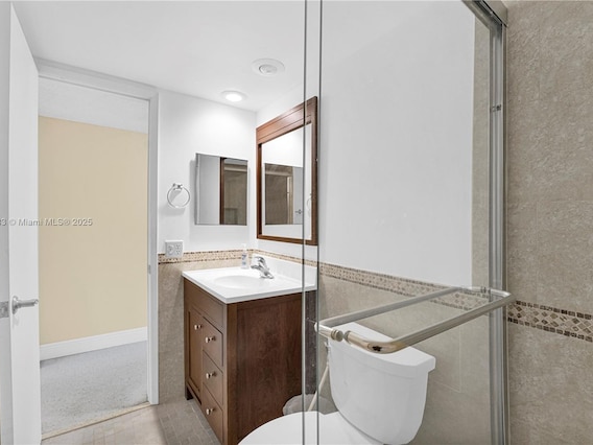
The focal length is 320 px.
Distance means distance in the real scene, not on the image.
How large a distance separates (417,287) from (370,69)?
53 centimetres

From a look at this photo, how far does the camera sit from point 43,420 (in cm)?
192

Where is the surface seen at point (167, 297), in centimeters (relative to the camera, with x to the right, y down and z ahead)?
(-88, 51, 215)

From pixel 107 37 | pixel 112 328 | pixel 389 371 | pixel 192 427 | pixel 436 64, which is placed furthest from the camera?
pixel 112 328

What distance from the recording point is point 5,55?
1089 millimetres

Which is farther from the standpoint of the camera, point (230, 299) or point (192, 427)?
point (192, 427)

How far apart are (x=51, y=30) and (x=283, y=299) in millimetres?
1753

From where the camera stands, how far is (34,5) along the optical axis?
4.32 ft

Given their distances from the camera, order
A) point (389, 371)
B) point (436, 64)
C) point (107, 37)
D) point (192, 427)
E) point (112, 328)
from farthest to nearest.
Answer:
point (112, 328) > point (192, 427) > point (107, 37) > point (436, 64) > point (389, 371)

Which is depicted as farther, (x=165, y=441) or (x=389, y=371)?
(x=165, y=441)

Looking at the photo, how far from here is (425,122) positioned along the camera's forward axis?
788 mm

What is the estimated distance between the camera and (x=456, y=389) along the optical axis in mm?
830

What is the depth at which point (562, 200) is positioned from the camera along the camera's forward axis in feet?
2.77

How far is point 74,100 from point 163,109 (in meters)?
0.94

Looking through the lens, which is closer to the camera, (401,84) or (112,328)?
(401,84)

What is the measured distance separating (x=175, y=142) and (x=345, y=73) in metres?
1.77

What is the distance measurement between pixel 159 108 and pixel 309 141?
178 cm

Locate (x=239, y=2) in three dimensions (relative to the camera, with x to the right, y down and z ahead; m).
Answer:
(-0.24, -0.91, 1.31)

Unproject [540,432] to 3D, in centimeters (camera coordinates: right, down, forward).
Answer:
(67, 58, 88)

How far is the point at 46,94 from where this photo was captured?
7.84 feet

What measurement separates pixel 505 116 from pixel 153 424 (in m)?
2.34

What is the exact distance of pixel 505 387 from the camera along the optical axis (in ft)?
3.12

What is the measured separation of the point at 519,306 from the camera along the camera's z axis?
36.9 inches
